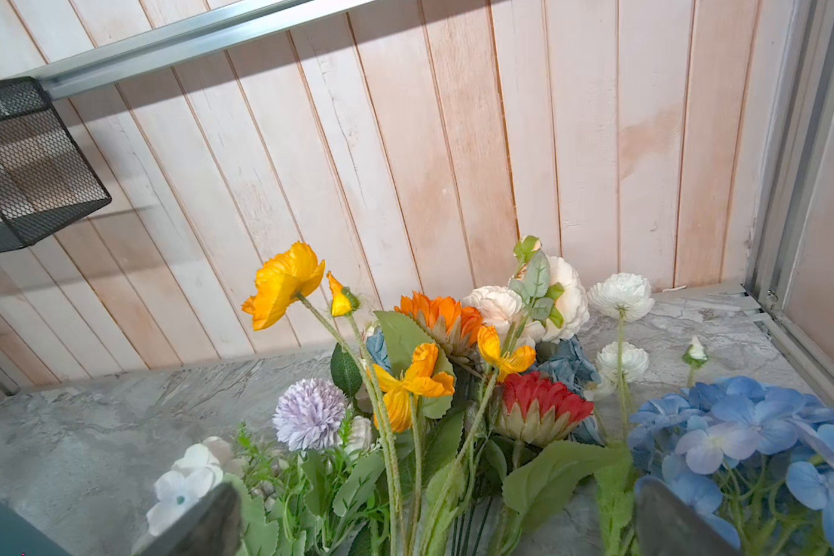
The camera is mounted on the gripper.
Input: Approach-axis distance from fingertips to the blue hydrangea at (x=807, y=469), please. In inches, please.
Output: 3.0 inches
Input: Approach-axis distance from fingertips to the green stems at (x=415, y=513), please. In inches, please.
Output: 4.1 inches
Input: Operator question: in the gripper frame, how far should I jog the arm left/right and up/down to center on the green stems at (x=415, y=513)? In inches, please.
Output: 0.4 inches to the left and 6.3 inches down
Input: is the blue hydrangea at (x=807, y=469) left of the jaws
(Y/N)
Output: N
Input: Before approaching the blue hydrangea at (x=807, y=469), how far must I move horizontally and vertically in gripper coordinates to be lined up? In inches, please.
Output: 7.6 inches to the right and 3.4 inches down
